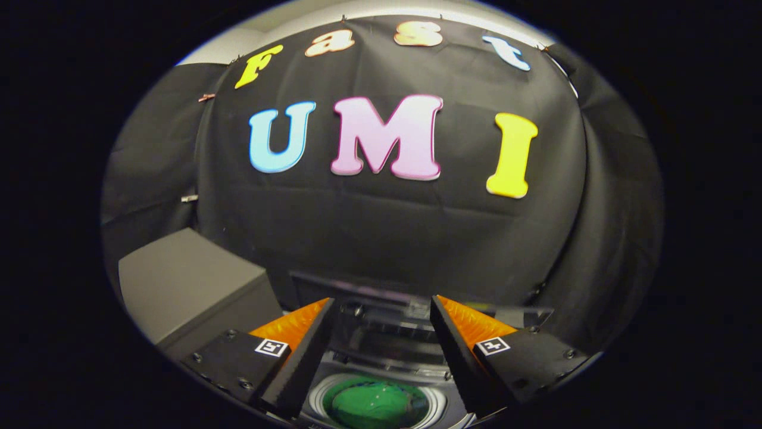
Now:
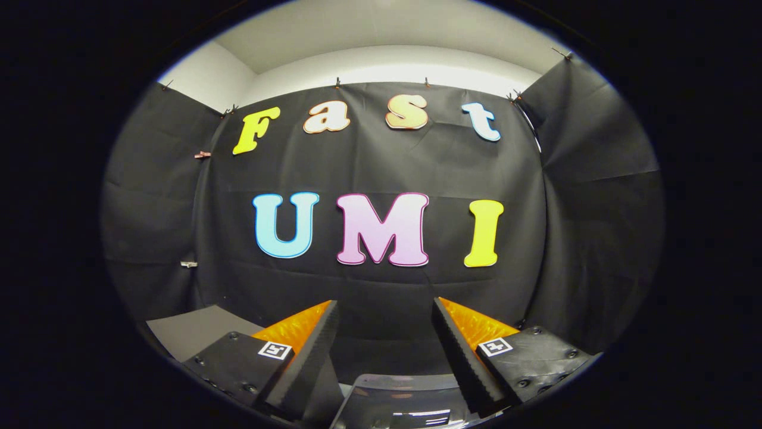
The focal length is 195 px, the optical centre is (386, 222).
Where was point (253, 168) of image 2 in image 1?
[252, 94]
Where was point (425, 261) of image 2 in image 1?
[436, 173]
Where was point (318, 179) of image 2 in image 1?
[316, 90]
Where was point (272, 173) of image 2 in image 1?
[270, 94]
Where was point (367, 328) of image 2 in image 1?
[362, 251]
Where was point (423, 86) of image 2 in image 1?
[437, 19]
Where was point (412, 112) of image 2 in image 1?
[424, 34]
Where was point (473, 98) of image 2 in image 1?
[496, 35]
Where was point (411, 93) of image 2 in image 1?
[423, 21]
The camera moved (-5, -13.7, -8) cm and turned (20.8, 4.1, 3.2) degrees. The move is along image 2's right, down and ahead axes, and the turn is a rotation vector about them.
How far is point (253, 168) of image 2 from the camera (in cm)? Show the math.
In image 1: (252, 94)
Lens distortion: too large to triangulate
Depth by eye ≈ 87.5 cm
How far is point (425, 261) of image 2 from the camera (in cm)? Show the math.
In image 1: (436, 173)
Lens distortion: too large to triangulate
Depth by eye ≈ 76.6 cm
